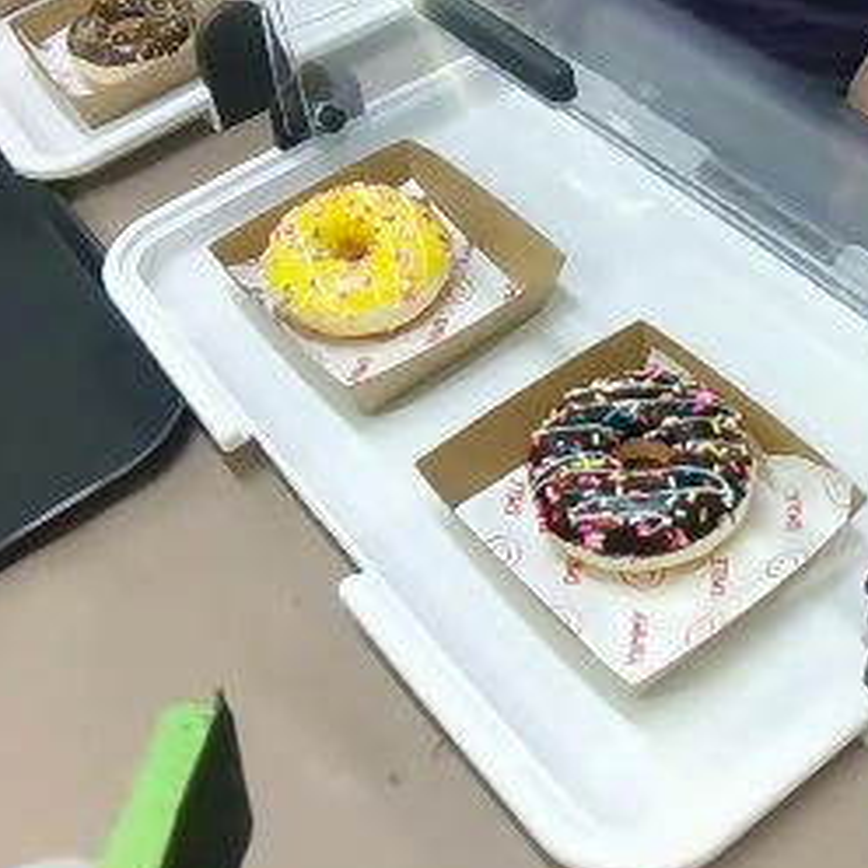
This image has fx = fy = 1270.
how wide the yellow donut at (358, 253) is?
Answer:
Around 0.093 m
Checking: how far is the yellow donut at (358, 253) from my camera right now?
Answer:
Around 0.636 m
